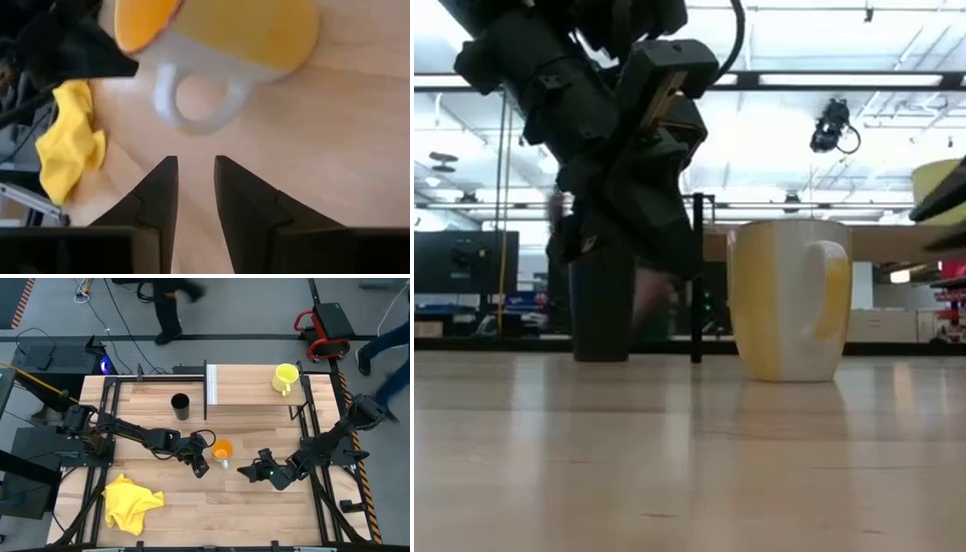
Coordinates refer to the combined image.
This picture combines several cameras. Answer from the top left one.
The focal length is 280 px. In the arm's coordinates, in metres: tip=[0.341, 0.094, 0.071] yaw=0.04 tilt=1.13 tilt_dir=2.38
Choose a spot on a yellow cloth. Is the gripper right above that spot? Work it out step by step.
Yellow cloth: pixel (70, 148)
Spot straight below the gripper: (323, 182)
Gap right in the picture ≈ -0.338 m
Gap up in the picture ≈ 0.081 m
Picture right, in the arm's axes = (cos(yaw), sin(yaw)) = (cos(0.04), sin(0.04)) = (0.999, 0.040)
Picture up, in the arm's axes = (-sin(yaw), cos(yaw)) = (-0.040, 0.999)
Move = gap right · picture right + gap up · picture up = -0.338 · (0.999, 0.040) + 0.081 · (-0.040, 0.999) = (-0.341, 0.067) m
New position = tip + move = (0.341, 0.094) + (-0.341, 0.067) = (0.000, 0.161) m
Length of the move = √((-0.341)² + 0.067²) = 0.348 m
Lined up (within 0.02 m)? 0.348 ≥ 0.02, so no
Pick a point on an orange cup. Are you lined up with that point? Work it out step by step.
Orange cup: pixel (236, 10)
Spot straight below the gripper: (323, 182)
Gap right in the picture ≈ 0.019 m (as if seen from straight overhead; perspective puts the point's pixel left of the landing spot)
Gap up in the picture ≈ 0.064 m
Picture right, in the arm's axes = (cos(yaw), sin(yaw)) = (cos(0.04), sin(0.04)) = (0.999, 0.040)
Picture up, in the arm's axes = (-sin(yaw), cos(yaw)) = (-0.040, 0.999)
Move = gap right · picture right + gap up · picture up = 0.019 · (0.999, 0.040) + 0.064 · (-0.040, 0.999) = (0.016, 0.065) m
New position = tip + move = (0.341, 0.094) + (0.016, 0.065) = (0.357, 0.159) m
Length of the move = √(0.016² + 0.065²) = 0.067 m
Lined up (within 0.02 m)? 0.067 ≥ 0.02, so no
